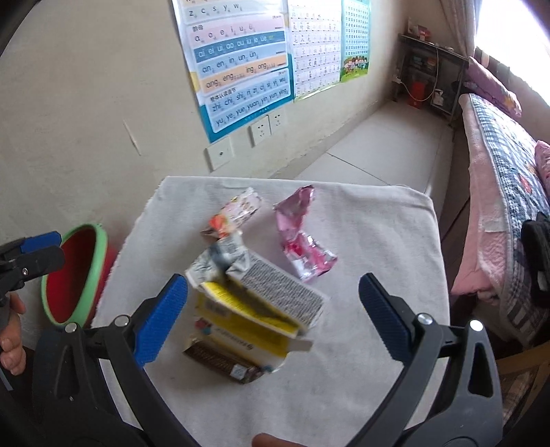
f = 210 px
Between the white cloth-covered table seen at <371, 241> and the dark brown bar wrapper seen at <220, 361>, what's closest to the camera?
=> the dark brown bar wrapper
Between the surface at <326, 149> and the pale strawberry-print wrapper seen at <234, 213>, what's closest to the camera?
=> the pale strawberry-print wrapper seen at <234, 213>
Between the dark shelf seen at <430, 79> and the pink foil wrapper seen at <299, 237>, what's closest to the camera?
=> the pink foil wrapper
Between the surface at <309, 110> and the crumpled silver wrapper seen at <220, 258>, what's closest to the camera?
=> the crumpled silver wrapper seen at <220, 258>
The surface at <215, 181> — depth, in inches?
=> approx. 15.4 inches
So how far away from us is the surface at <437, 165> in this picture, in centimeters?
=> approx. 102.8 centimeters
